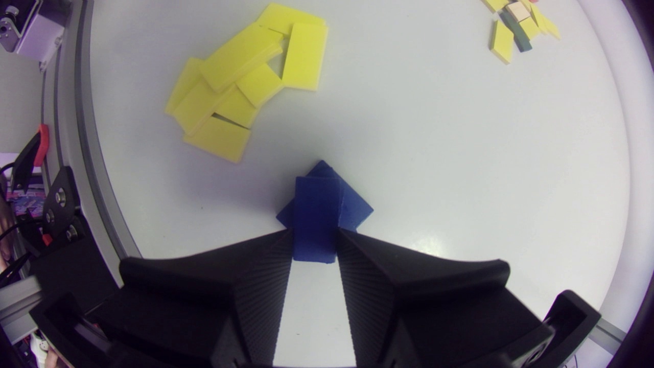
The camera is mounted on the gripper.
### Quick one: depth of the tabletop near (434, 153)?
13.6 centimeters

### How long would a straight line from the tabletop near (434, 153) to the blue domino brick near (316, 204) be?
8.1 centimeters

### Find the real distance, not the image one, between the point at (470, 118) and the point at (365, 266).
12.9 centimeters

